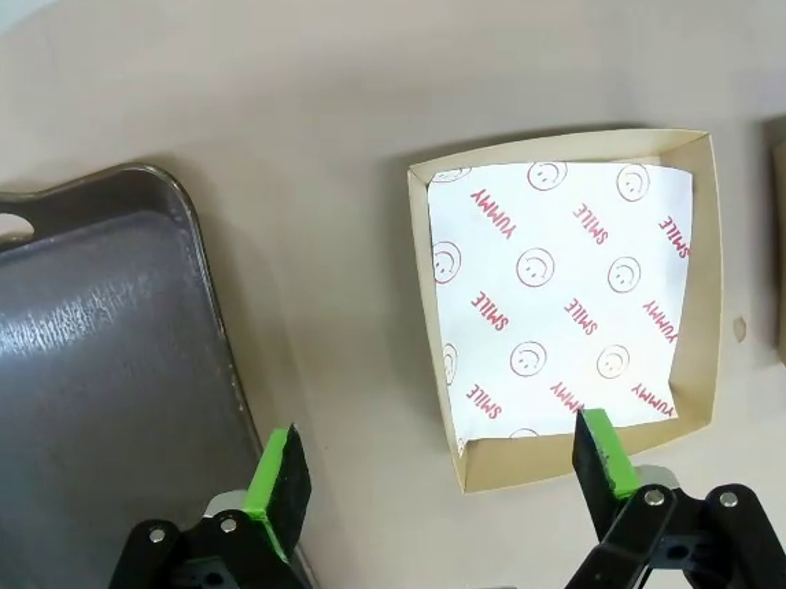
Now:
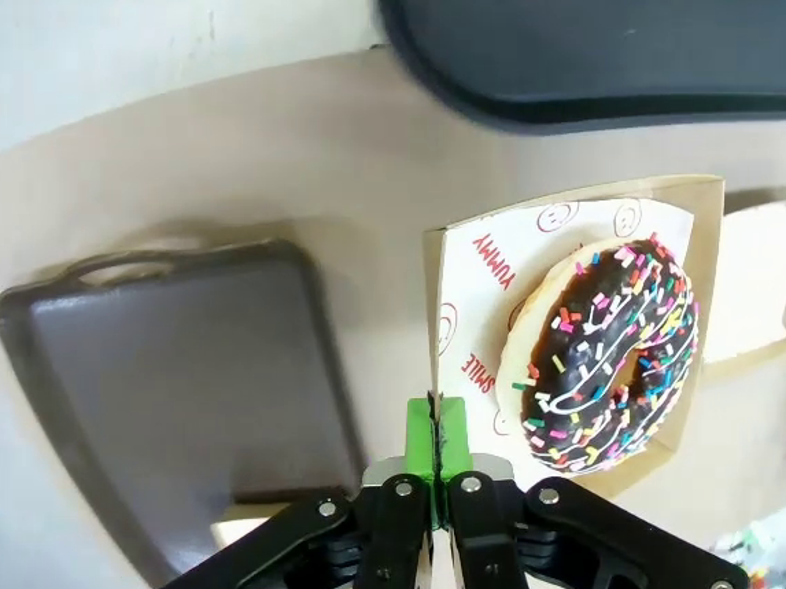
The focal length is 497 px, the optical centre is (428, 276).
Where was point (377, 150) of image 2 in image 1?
[294, 37]
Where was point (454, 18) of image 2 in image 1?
out of view
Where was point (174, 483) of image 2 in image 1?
[64, 539]
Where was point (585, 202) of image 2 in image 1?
moved
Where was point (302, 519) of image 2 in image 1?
on the gripper
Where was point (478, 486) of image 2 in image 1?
on the gripper
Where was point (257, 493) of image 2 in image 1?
hidden
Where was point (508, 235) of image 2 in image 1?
moved
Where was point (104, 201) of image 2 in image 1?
out of view
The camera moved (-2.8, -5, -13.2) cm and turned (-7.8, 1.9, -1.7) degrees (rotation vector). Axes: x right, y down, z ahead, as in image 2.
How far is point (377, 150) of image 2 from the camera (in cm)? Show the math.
Match in image 1: (294, 37)
Lens distortion: too large to triangulate
Depth ~ 30.5 cm
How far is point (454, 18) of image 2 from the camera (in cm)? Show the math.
Match in image 1: out of view, so can't triangulate
Depth ~ 28.2 cm
